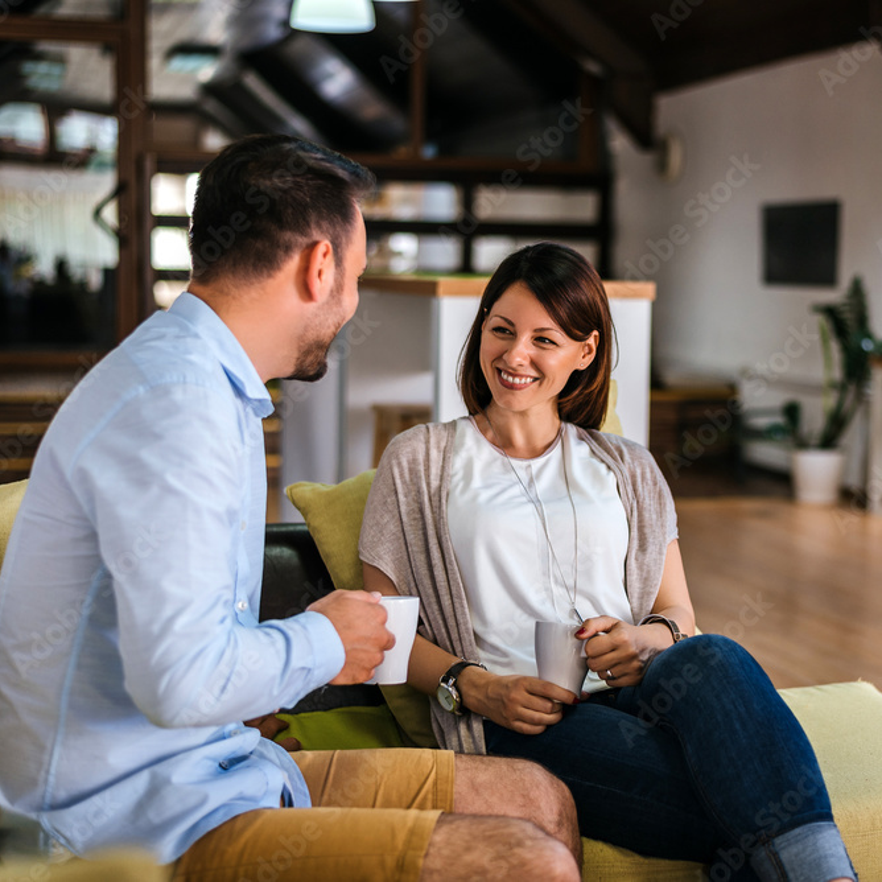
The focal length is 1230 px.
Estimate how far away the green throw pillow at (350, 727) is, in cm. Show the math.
Endpoints: (275, 738), (401, 733)
Physical size ≈ 19.9 cm
Size in pixels = sqrt((401 - 275)^2 + (738 - 733)^2) = 126 px
Distance = focal length * physical size / size in pixels = 1230 * 19.9 / 126 = 194.3 cm
